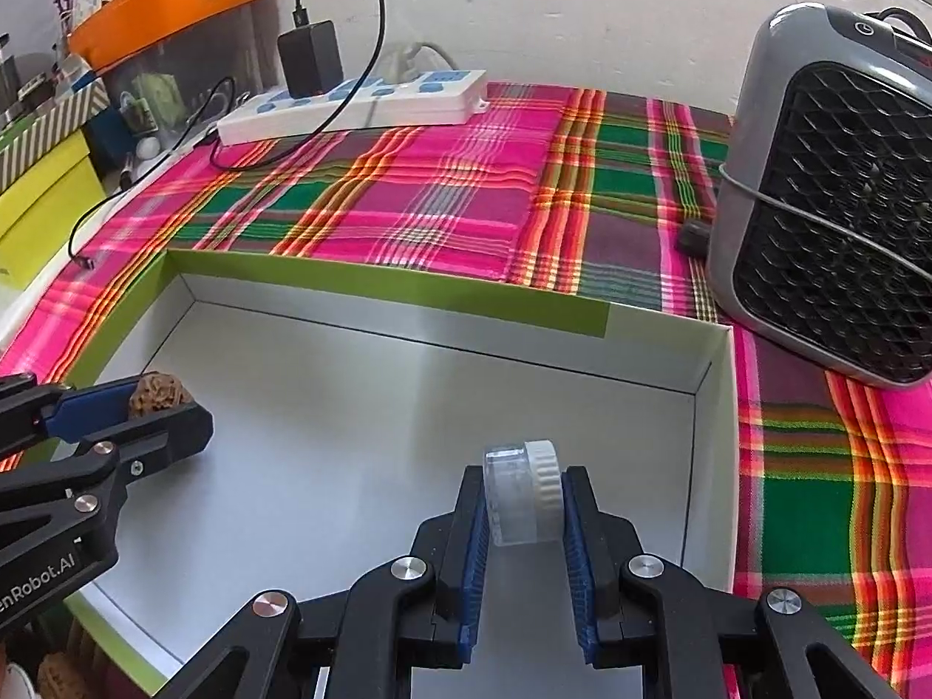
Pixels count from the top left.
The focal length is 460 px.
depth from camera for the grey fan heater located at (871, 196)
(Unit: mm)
around 101 mm
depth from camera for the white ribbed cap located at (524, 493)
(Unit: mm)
around 104 mm
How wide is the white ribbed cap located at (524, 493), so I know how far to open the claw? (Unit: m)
around 0.019 m
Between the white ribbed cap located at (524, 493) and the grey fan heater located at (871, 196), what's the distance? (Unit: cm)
around 13.4 cm
